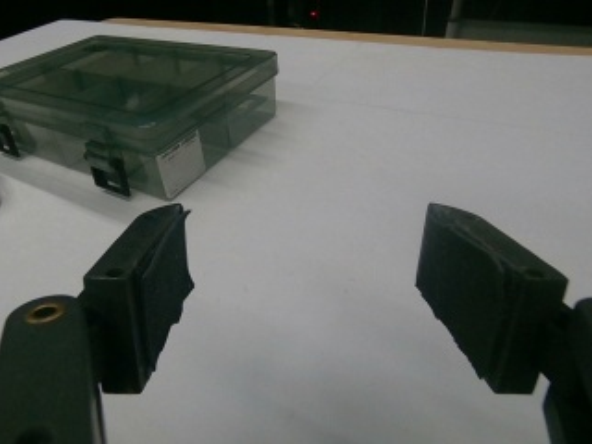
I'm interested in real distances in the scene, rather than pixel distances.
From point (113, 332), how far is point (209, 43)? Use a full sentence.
distance from point (113, 332) to point (209, 43) is roughly 474 millimetres
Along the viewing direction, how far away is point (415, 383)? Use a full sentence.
Measured from the camera, point (415, 383) is 144 millimetres away.
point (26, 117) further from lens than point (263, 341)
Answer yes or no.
yes
